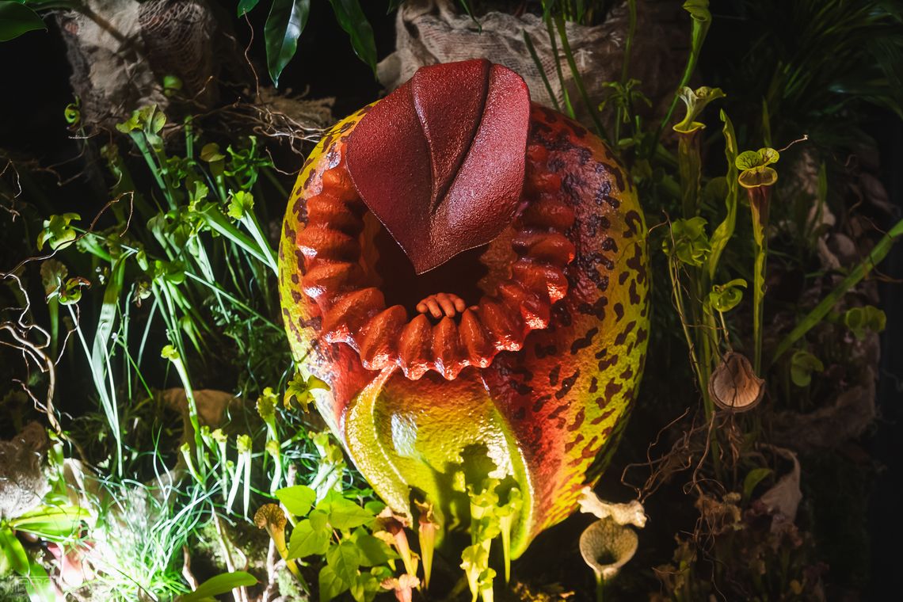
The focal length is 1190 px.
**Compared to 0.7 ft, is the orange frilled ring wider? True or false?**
True

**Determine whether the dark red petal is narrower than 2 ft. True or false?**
True

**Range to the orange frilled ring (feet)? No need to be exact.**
Approx. 6 ft

